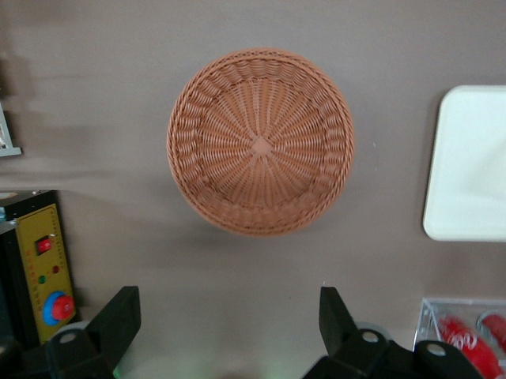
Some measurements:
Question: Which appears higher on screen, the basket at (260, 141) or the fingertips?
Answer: In the frame, the basket at (260, 141) appears higher than the fingertips.

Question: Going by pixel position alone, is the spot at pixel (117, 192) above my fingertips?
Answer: Yes.

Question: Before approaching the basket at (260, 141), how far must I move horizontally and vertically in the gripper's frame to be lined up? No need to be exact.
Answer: Move the gripper 2 centimetres right and 8 centimetres up.

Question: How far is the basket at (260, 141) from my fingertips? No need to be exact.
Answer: The basket at (260, 141) is 38 centimetres away.

